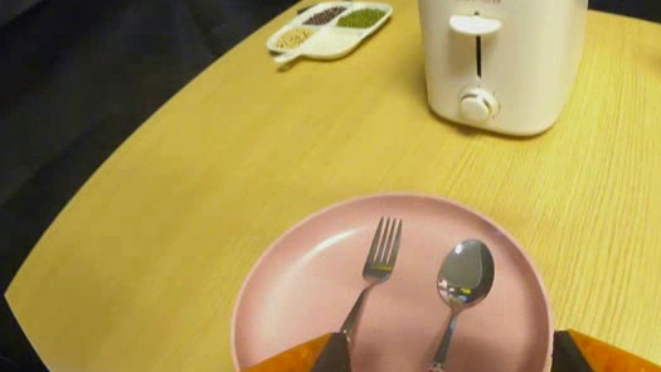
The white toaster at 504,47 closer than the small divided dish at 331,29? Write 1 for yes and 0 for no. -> 1
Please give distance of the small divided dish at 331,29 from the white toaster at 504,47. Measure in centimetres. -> 35.0 centimetres
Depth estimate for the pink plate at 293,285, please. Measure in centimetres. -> 28.4 centimetres
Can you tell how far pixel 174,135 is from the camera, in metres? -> 0.490 metres
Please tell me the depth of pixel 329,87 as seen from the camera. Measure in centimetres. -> 46.9 centimetres
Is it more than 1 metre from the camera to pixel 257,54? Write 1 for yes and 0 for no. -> 0
